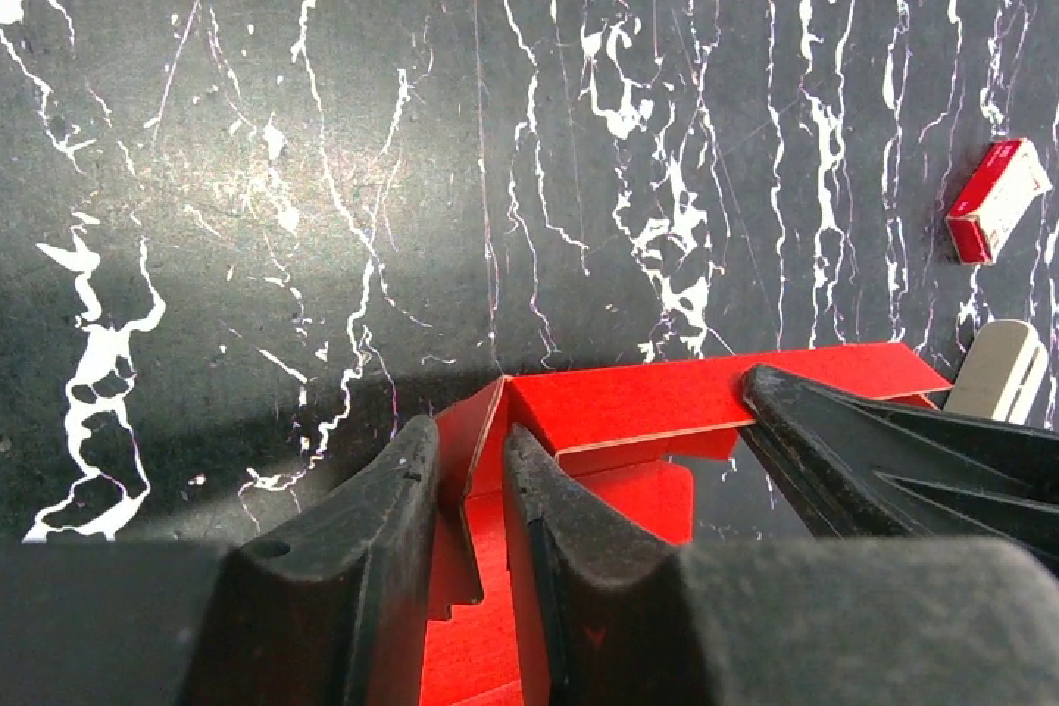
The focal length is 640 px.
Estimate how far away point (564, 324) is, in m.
0.243
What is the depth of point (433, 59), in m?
0.205
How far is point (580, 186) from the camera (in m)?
0.239
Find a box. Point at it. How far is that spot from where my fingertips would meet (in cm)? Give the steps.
Where the fingertips would meet: at (468, 435), depth: about 14.9 cm
Box: at (1006, 184), depth: about 36.6 cm
Ahead = object depth - fingertip depth = 36.6 - 14.9 = 21.7 cm
Right of the fingertips: about 31.0 cm
Down from the fingertips: about -11.9 cm
Distance = sqrt(ahead^2 + right^2 + down^2) = sqrt(21.7^2 + 31.0^2 + (-11.9)^2) = 39.7 cm
